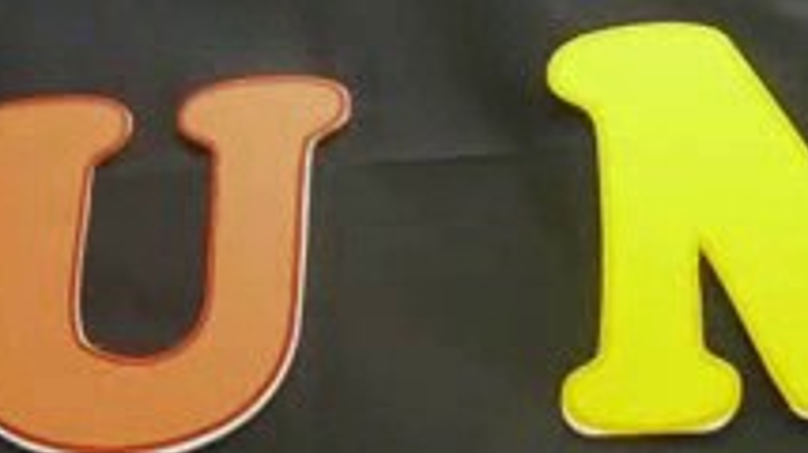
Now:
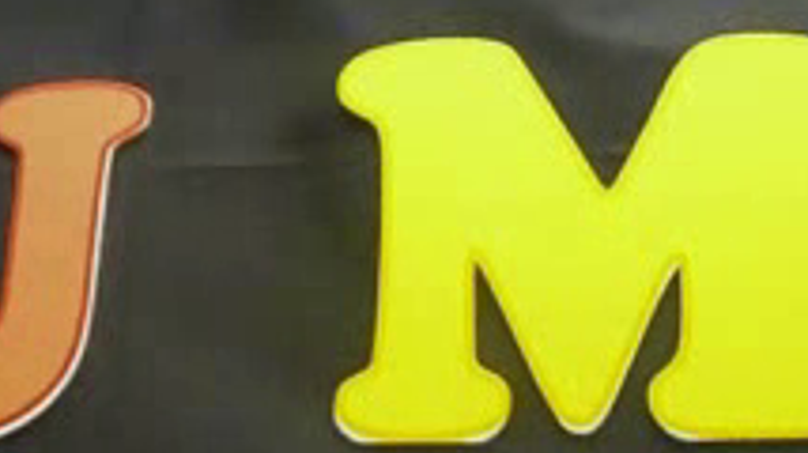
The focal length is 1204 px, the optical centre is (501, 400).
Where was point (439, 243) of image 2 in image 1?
[662, 230]
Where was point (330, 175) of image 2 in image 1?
[545, 165]
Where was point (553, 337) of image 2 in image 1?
[781, 322]
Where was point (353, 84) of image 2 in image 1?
[563, 72]
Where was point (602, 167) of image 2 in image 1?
out of view
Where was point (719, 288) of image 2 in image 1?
out of view
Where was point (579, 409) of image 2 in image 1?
out of view
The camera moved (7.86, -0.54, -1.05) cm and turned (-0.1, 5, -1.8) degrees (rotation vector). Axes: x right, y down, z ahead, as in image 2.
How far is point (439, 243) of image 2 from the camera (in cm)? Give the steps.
Same point in image 1: (662, 230)
Lens distortion: too large to triangulate
Estimated depth ≈ 74.7 cm
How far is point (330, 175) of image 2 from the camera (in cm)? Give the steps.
Same point in image 1: (545, 165)
Lens distortion: too large to triangulate
Estimated depth ≈ 75.9 cm
